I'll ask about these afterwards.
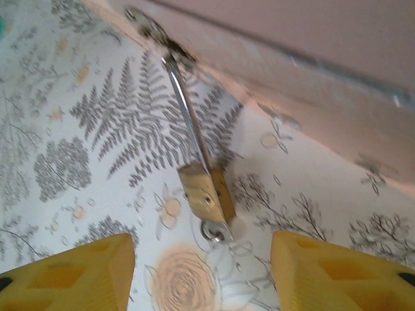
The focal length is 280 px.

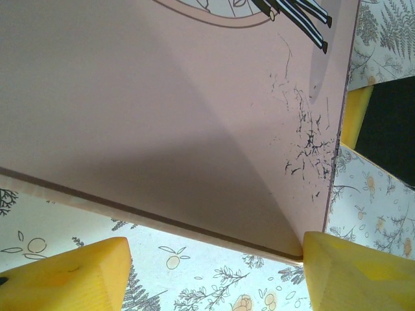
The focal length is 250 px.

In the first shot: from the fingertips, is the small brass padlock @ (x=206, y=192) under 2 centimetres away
no
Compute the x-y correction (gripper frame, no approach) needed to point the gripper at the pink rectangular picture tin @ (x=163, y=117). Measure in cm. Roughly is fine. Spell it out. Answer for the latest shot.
two centimetres left, five centimetres up
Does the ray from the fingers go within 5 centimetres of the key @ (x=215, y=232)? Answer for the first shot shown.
yes
